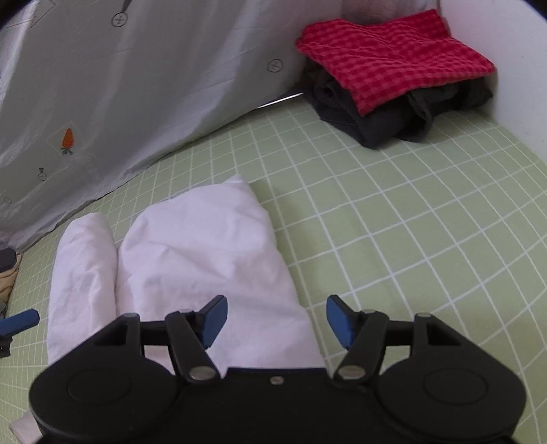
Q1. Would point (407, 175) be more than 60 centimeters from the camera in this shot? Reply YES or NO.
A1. NO

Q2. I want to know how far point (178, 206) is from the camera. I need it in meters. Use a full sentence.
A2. Point (178, 206) lies at roughly 0.266 meters from the camera.

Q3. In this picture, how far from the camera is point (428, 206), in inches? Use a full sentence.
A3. Relative to the camera, point (428, 206) sits at a depth of 9.3 inches.

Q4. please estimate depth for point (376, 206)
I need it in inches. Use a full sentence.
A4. Seen from the camera, point (376, 206) lies at a depth of 10.0 inches.

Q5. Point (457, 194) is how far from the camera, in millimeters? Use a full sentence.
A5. Point (457, 194) appears at a camera distance of 232 millimeters.

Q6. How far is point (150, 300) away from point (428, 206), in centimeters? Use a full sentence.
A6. Taking depth into account, point (150, 300) and point (428, 206) are 28.1 centimeters apart.

